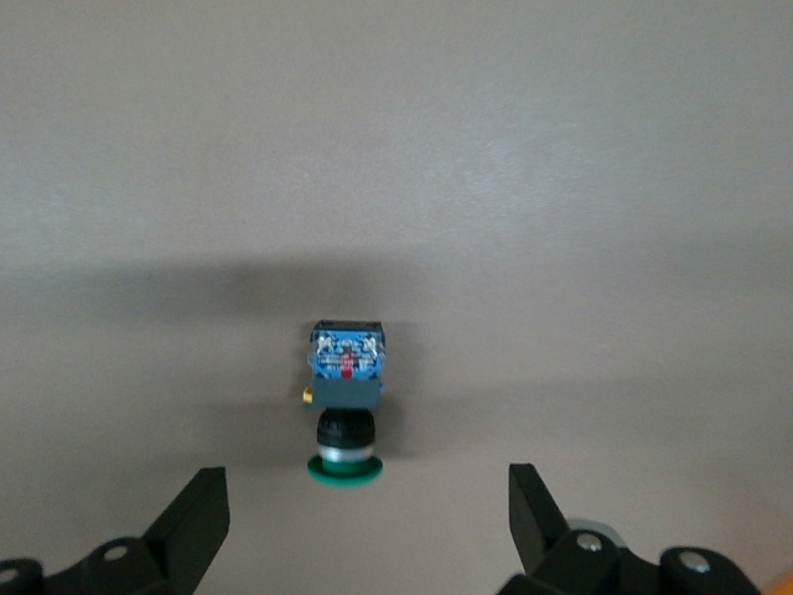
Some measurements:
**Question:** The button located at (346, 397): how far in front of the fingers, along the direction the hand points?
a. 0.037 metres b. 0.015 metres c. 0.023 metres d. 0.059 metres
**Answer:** d.

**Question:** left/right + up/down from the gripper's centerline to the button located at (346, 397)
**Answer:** Left 0.013 metres, up 0.008 metres.

